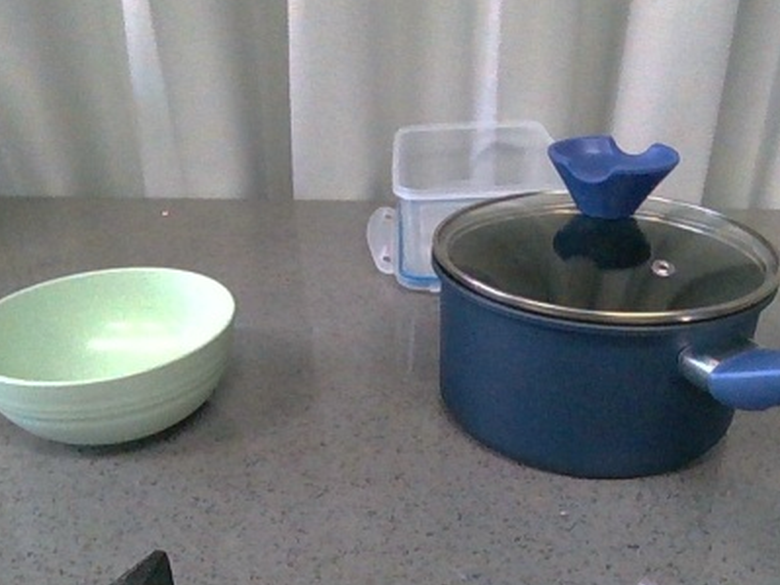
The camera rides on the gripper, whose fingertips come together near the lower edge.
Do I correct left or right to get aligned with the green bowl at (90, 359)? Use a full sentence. With respect to the fingers, the green bowl at (90, 359) is located on the left.
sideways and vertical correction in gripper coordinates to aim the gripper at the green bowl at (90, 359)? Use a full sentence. The sideways and vertical offset from the gripper's axis to the green bowl at (90, 359) is 19.7 cm left and 13.5 cm down.
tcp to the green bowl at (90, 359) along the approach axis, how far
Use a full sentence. The axial distance from the jaws to the green bowl at (90, 359) is 32.3 cm.
